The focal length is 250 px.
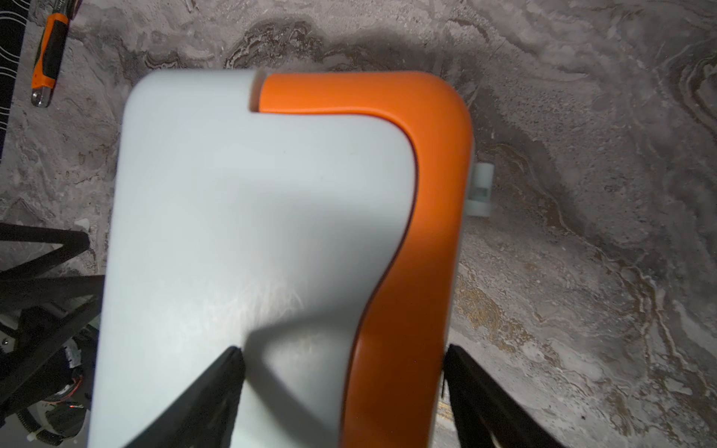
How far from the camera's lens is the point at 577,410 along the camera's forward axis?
0.20m

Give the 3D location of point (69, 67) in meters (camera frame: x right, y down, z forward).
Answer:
(-0.369, -0.188, 0.332)

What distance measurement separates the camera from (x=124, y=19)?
0.31 meters

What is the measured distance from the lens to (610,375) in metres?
0.19

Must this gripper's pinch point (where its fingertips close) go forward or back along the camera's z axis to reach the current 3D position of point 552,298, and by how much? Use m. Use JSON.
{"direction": "forward", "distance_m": 0.107}

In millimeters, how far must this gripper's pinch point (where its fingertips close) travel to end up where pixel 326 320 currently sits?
20

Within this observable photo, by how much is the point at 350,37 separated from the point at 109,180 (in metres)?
0.33

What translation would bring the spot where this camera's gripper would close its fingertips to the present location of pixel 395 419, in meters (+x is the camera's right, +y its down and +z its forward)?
(0.015, 0.012, -0.011)

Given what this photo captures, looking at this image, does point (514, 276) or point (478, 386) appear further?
point (514, 276)

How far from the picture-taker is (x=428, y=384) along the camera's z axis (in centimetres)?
8.3

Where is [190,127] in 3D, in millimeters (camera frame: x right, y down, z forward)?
(-62, -34, 100)

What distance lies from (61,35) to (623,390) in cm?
70.7

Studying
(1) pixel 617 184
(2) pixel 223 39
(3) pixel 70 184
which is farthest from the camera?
(3) pixel 70 184

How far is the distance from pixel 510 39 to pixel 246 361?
0.940 feet

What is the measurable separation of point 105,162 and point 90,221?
7.3 centimetres

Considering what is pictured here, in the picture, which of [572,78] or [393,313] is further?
[572,78]

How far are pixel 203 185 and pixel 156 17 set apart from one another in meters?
0.34

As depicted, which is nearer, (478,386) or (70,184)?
(478,386)

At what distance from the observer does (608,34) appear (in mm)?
196

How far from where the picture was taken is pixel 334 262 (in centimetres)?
8.8

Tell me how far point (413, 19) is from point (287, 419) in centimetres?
29.0

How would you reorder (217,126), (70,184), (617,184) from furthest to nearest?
(70,184)
(617,184)
(217,126)

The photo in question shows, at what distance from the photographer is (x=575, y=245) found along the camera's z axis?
0.20 metres

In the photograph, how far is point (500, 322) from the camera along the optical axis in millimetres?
211

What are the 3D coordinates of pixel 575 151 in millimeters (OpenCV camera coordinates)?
(182, -50, 200)

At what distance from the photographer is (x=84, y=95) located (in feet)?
1.07

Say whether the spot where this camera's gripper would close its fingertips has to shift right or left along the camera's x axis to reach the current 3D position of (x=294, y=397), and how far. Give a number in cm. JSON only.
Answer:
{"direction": "left", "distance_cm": 2.0}
